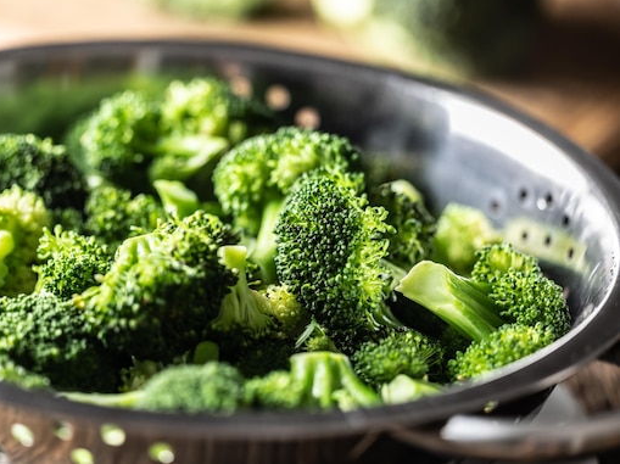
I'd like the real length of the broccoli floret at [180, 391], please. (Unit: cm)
5cm
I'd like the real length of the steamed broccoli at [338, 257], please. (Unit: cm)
5cm
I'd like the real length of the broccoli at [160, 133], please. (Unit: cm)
7cm
